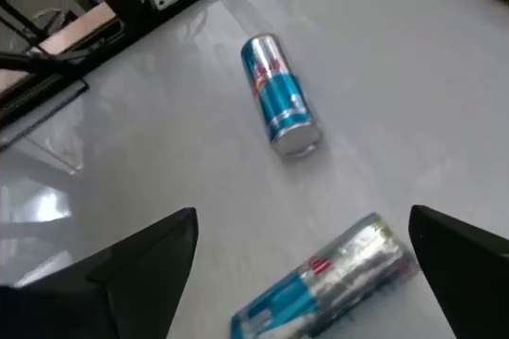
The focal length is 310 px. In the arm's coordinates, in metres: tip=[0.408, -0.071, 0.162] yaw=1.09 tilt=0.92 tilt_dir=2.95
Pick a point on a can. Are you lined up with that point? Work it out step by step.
Can: at (293, 130)
Where the gripper would land, going straight down: (354, 275)
Error right in the image: about -0.038 m
Error up in the image: about 0.122 m
Image right, in the arm's axes = (cos(yaw), sin(yaw)) = (cos(1.09), sin(1.09)) = (0.462, 0.887)
Image up, in the arm's axes = (-sin(yaw), cos(yaw)) = (-0.887, 0.462)
Move = error right * image right + error up * image up = -0.038 * (0.462, 0.887) + 0.122 * (-0.887, 0.462) = (-0.126, 0.023) m
Goal = tip + move = (0.408, -0.071) + (-0.126, 0.023) = (0.282, -0.048) m
Distance to move = sqrt((-0.126)^2 + 0.023^2) = 0.128 m
Lined up (within 0.02 m)? 0.128 >= 0.02, so no
